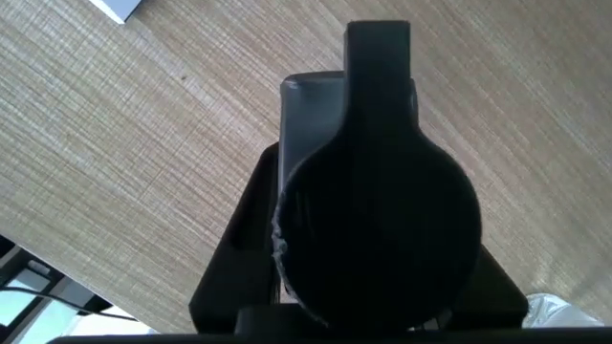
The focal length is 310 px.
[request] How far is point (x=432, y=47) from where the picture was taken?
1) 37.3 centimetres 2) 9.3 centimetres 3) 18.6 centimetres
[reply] 3) 18.6 centimetres
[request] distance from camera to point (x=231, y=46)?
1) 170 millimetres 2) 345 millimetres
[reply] 1) 170 millimetres
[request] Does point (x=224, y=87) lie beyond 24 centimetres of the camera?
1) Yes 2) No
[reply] 2) No
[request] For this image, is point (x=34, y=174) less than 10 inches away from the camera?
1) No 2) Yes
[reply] 2) Yes
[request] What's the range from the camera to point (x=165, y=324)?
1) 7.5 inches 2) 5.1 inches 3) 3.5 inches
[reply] 1) 7.5 inches
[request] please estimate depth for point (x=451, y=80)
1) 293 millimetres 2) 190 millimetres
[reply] 2) 190 millimetres
